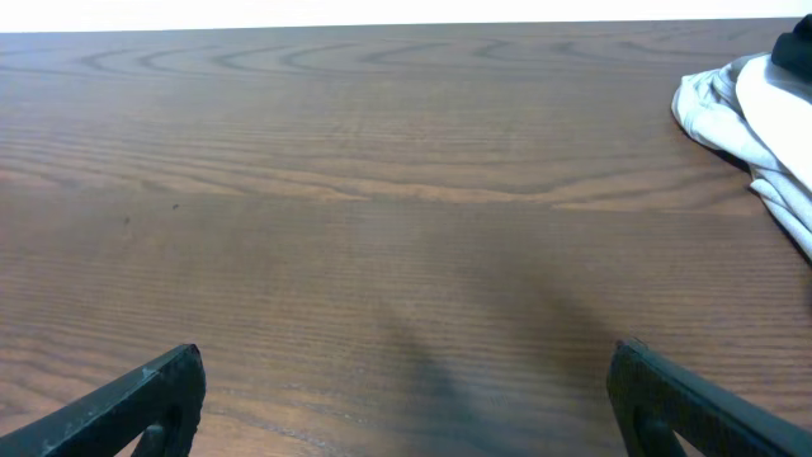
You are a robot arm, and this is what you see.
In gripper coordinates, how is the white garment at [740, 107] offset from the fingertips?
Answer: 266 mm to the right; 23 mm up; 263 mm forward.
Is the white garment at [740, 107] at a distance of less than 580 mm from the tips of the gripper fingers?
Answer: Yes.
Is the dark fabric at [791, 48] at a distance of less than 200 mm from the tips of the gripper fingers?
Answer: No.
